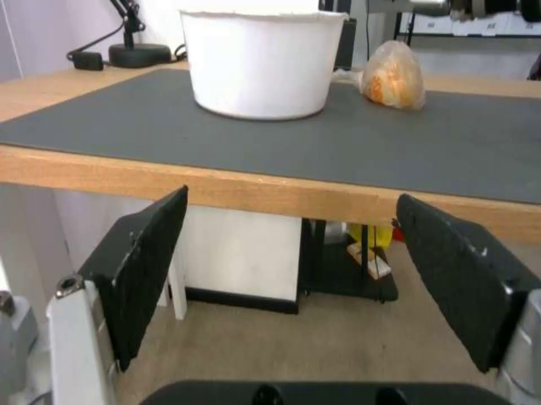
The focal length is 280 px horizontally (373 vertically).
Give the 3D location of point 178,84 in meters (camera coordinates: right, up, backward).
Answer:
(-0.163, 0.160, -0.488)

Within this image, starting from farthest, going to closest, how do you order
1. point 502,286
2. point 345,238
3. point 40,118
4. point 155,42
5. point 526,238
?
point 345,238 → point 155,42 → point 40,118 → point 526,238 → point 502,286

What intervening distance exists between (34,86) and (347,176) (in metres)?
0.507

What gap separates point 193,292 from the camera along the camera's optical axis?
1.203 metres

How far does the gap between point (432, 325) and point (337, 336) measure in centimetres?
42.1

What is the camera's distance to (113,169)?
257mm

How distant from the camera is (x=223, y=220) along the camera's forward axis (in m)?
1.085

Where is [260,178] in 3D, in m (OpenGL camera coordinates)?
(-0.008, 0.016, -0.239)

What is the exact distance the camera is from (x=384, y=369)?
39.61 inches

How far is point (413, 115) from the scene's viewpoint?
40.8cm

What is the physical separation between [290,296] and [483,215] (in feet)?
3.280

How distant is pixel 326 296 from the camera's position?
1.255 m

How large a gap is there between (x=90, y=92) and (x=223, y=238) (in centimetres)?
73.7

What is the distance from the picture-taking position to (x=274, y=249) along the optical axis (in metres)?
1.103

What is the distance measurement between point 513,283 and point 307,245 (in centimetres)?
114.4

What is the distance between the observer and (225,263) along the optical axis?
1.150 m

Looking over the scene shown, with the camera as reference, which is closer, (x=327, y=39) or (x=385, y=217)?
(x=385, y=217)

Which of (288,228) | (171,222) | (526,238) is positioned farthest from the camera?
(288,228)

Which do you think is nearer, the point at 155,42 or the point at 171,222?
the point at 171,222

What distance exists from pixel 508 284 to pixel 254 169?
0.197 m

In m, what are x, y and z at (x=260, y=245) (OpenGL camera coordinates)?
(-0.039, -0.125, -1.103)

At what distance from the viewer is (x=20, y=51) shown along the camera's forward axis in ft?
2.900

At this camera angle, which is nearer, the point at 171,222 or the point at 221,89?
the point at 171,222
